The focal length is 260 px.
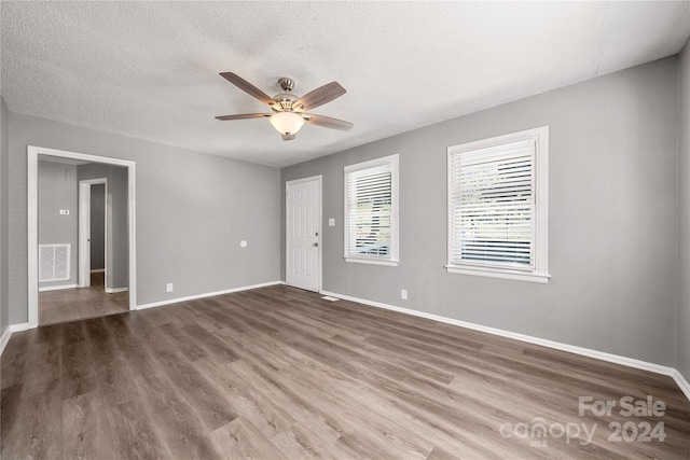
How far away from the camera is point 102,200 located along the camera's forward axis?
23.6 ft

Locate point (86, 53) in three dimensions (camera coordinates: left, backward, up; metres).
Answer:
(1.98, -2.01, 1.36)

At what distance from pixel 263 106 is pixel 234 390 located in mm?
2737

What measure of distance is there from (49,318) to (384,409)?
14.9ft

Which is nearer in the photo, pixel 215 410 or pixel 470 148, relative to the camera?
pixel 215 410

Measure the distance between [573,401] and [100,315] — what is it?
17.4 ft

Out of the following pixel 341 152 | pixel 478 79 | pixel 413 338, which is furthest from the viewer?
pixel 341 152

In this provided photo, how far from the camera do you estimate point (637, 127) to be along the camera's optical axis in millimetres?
2186

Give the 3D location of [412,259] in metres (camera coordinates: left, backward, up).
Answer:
(-0.93, -3.61, -0.40)

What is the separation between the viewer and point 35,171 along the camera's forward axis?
10.3 ft

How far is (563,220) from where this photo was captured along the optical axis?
2502 mm

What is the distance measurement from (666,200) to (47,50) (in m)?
4.92

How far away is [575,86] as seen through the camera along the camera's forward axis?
246cm

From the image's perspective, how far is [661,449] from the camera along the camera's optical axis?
1423mm

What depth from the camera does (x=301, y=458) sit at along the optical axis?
4.45 feet

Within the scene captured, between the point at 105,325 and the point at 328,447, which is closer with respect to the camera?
the point at 328,447

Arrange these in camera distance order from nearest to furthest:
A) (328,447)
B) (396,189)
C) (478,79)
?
(328,447)
(478,79)
(396,189)

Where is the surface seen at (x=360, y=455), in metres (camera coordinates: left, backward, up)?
(-0.08, -1.38, -1.19)

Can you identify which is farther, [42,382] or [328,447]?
[42,382]

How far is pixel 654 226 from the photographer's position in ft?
6.99

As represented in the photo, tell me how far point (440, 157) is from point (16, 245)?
16.8ft

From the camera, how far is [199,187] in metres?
4.54

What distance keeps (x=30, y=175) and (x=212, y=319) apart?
273cm
